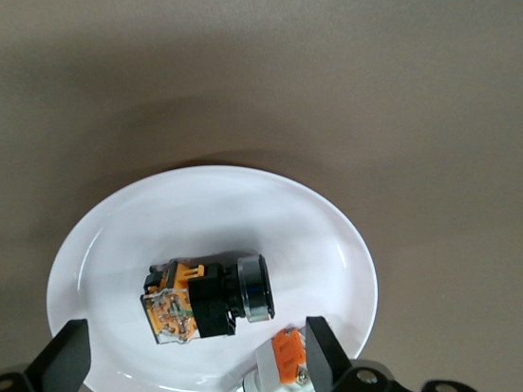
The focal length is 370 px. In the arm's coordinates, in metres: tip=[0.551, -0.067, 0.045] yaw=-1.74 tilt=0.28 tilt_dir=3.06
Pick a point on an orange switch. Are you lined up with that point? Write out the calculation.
Orange switch: at (206, 298)
Where the gripper would land: (198, 285)
Error right in the image ≈ 0.005 m
Error up in the image ≈ -0.004 m
Image right, in the arm's axes = (cos(yaw), sin(yaw)) = (cos(-1.74), sin(-1.74)) = (-0.168, -0.986)
Image up, in the arm's axes = (-sin(yaw), cos(yaw)) = (0.986, -0.168)
Move = error right * image right + error up * image up = 0.005 * (-0.168, -0.986) + (-0.004) * (0.986, -0.168) = (-0.005, -0.004) m
Goal = tip + move = (0.551, -0.067) + (-0.005, -0.004) = (0.546, -0.071) m
Distance to move = sqrt((-0.005)^2 + (-0.004)^2) = 0.006 m
Lined up (within 0.02 m)? 0.006 < 0.02, so yes
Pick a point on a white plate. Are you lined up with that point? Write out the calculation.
White plate: at (124, 237)
Where the gripper would land: (198, 285)
Error right in the image ≈ -0.041 m
Error up in the image ≈ 0.017 m
Image right, in the arm's axes = (cos(yaw), sin(yaw)) = (cos(-1.74), sin(-1.74)) = (-0.168, -0.986)
Image up, in the arm's axes = (-sin(yaw), cos(yaw)) = (0.986, -0.168)
Move = error right * image right + error up * image up = -0.041 * (-0.168, -0.986) + 0.017 * (0.986, -0.168) = (0.024, 0.038) m
Goal = tip + move = (0.551, -0.067) + (0.024, 0.038) = (0.575, -0.029) m
Distance to move = sqrt(0.024^2 + 0.038^2) = 0.045 m
Lined up (within 0.02 m)? 0.045 >= 0.02, so no
